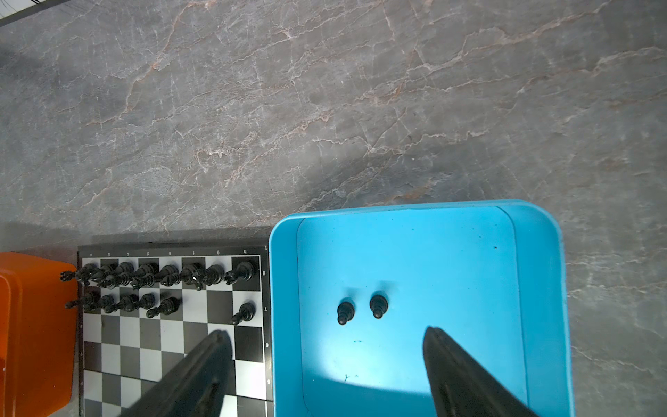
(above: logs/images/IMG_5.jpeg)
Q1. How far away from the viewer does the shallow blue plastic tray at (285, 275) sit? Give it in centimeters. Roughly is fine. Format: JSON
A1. {"answer_cm": 20}

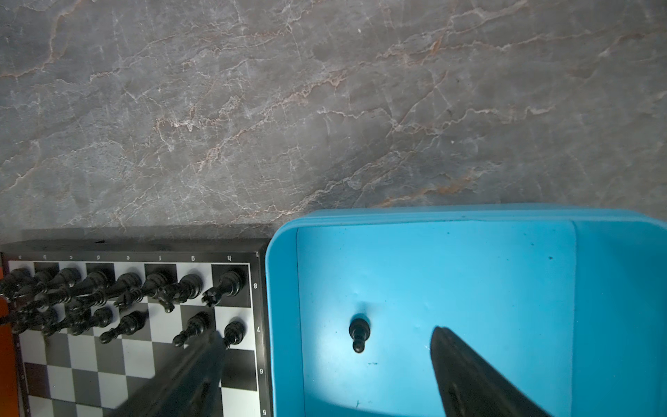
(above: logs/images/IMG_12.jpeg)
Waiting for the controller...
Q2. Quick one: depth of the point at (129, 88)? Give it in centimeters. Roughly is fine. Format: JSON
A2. {"answer_cm": 20}

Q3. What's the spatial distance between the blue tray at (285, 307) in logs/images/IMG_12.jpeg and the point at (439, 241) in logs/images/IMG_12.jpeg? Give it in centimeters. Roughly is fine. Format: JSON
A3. {"answer_cm": 11}

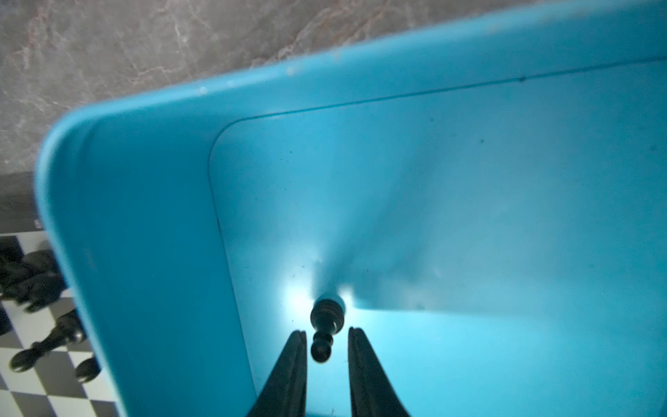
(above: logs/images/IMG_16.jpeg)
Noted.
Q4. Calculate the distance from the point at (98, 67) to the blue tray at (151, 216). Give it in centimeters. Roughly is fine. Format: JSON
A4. {"answer_cm": 8}

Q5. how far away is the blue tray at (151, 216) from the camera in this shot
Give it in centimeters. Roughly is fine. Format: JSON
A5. {"answer_cm": 7}

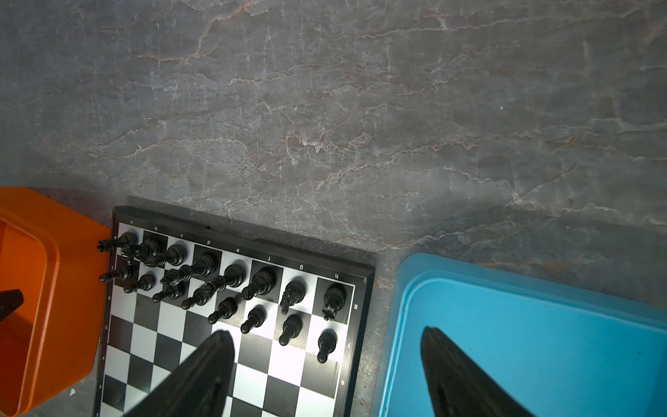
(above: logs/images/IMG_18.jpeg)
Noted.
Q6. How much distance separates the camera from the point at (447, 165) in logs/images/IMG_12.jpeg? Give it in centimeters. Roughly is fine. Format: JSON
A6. {"answer_cm": 16}

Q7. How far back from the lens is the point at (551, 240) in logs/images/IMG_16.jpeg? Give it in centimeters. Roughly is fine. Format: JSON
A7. {"answer_cm": 9}

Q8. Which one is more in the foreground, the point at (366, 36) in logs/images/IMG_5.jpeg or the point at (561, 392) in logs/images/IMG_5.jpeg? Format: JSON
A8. {"answer": "point at (561, 392) in logs/images/IMG_5.jpeg"}

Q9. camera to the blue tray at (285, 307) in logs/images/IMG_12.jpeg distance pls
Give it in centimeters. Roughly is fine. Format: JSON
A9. {"answer_cm": 15}

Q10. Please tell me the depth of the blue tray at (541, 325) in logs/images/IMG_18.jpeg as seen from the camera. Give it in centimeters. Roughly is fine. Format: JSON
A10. {"answer_cm": 18}

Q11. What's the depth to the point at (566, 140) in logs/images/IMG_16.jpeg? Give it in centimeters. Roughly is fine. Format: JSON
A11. {"answer_cm": 8}

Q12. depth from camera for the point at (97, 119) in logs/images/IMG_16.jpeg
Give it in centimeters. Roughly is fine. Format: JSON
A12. {"answer_cm": 4}

